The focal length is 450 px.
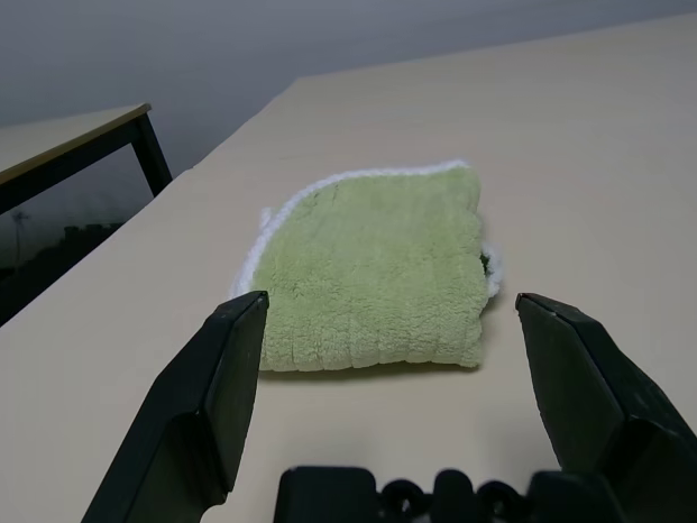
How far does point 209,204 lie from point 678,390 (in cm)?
39.7

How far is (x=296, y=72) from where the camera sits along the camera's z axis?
118.0 cm

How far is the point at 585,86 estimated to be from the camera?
0.545 m

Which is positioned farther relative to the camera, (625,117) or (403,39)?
(403,39)

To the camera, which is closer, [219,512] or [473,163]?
[219,512]

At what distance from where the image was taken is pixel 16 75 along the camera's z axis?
143.2 centimetres

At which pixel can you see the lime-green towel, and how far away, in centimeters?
(375, 272), 20.5 centimeters

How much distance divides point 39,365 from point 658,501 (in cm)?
30.6

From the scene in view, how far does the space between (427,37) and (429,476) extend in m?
1.050

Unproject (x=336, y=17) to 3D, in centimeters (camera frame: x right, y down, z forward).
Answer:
(-3.0, -58.9, 106.8)

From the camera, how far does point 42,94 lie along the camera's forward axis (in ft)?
4.766

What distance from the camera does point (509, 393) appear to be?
18.5 centimetres

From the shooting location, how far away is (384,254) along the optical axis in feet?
0.699

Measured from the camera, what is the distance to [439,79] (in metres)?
0.743

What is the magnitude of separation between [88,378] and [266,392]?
109 mm

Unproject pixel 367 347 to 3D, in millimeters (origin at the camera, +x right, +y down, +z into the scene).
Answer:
(8, 38, 194)

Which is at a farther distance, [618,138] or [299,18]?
[299,18]

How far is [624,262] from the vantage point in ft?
0.796
